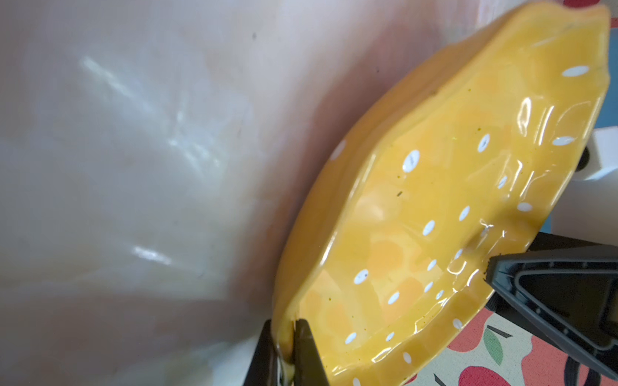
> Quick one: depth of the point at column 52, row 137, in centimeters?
Roughly 3.4 cm.
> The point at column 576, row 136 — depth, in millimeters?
Roughly 157 mm.
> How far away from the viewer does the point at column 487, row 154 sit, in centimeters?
Roughly 14.7 cm.
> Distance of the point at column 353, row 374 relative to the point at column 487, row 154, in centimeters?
Roughly 14.3 cm.
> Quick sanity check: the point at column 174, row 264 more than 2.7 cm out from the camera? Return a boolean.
True
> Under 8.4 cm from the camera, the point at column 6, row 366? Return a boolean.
True
